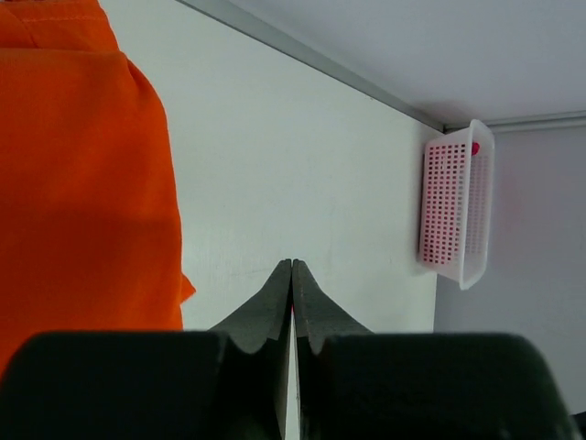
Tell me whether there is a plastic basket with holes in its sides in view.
Yes, there is.
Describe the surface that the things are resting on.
They are resting on a plain, smooth white surface like a tabletop.
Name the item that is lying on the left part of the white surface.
An orange piece of fabric.
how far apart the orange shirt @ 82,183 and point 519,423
Somewhere around 172 millimeters.
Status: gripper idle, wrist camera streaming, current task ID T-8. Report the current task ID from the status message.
The current task ID is T-8.
